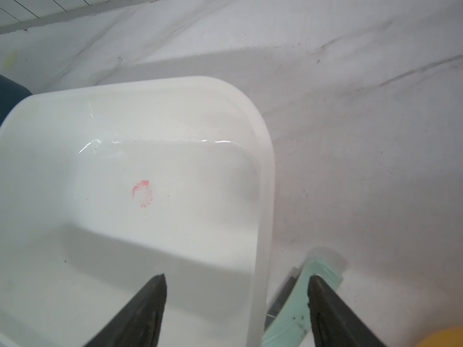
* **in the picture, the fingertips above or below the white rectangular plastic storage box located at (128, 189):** Below.
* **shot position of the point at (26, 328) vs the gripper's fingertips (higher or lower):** Lower.
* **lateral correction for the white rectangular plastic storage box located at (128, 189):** Left 11 centimeters.
